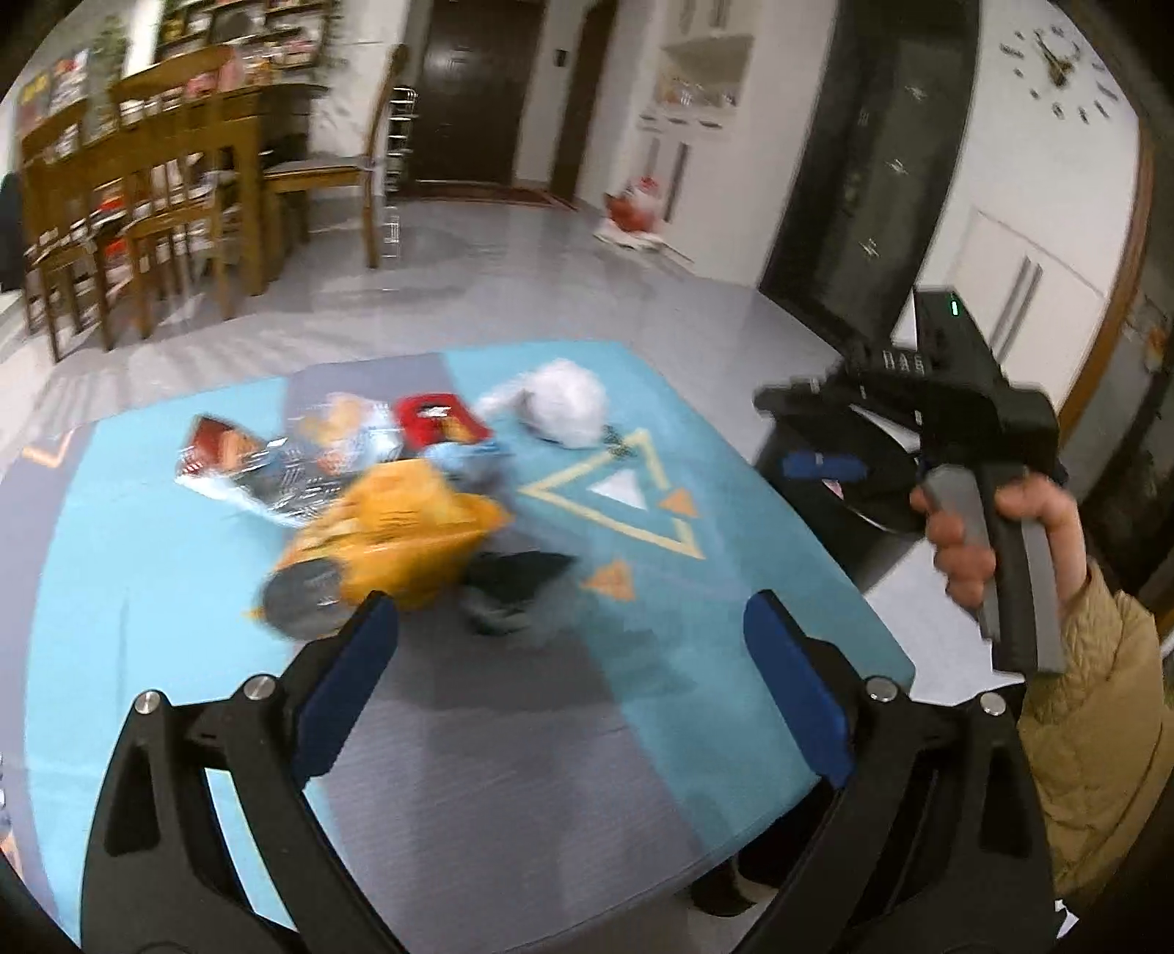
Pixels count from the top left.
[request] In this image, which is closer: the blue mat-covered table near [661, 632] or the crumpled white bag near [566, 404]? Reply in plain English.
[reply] The nearer one is the blue mat-covered table.
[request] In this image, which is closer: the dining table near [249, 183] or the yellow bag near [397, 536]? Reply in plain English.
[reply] The nearer one is the yellow bag.
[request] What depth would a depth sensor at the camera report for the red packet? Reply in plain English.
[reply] Somewhere near 31.0 cm.
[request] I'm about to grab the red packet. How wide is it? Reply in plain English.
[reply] Looks like 5.5 cm.
